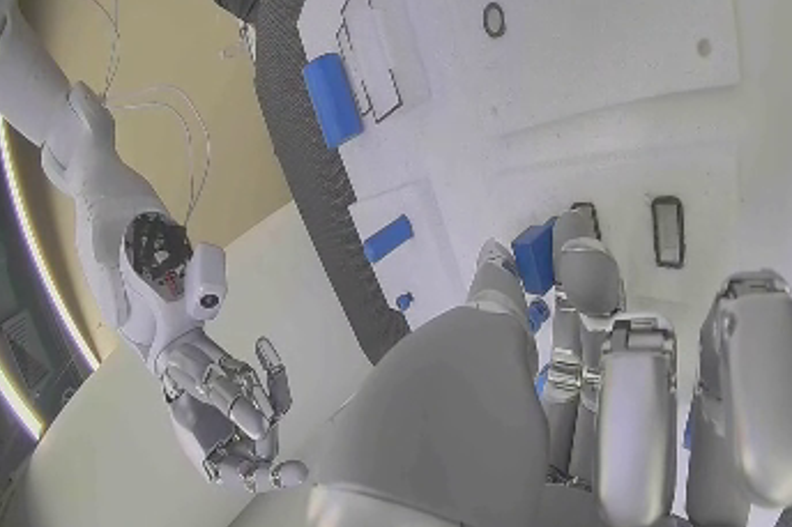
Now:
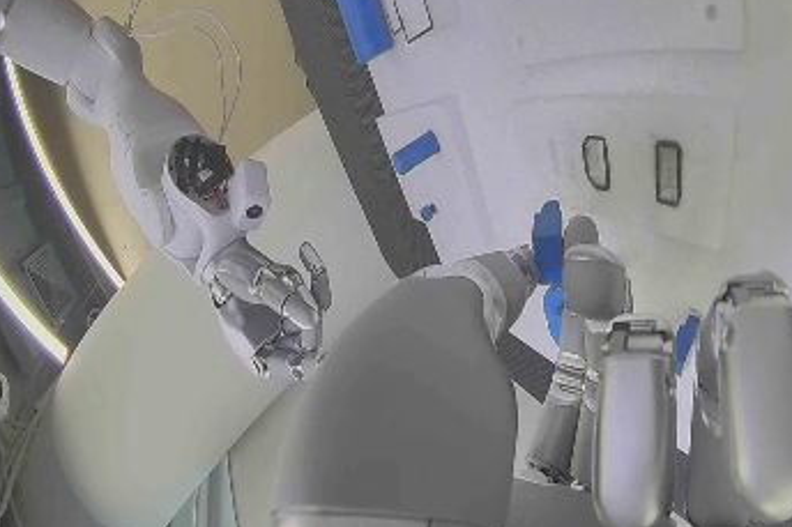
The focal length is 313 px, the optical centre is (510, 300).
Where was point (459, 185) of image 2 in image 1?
[436, 270]
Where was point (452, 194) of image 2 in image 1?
[429, 280]
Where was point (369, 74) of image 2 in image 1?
[340, 160]
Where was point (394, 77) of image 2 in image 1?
[365, 161]
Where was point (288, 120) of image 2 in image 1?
[265, 212]
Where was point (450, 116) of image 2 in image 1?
[423, 197]
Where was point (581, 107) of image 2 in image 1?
[565, 173]
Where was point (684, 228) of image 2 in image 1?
[688, 291]
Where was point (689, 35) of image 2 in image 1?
[680, 76]
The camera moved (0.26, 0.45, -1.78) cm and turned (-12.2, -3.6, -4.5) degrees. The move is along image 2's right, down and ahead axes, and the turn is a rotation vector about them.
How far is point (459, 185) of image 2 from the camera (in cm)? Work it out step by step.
Same point in image 1: (436, 270)
Lens distortion: too large to triangulate
Estimated depth ≈ 24.6 cm
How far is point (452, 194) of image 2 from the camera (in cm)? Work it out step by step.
Same point in image 1: (429, 280)
Lens distortion: too large to triangulate
Estimated depth ≈ 26.1 cm
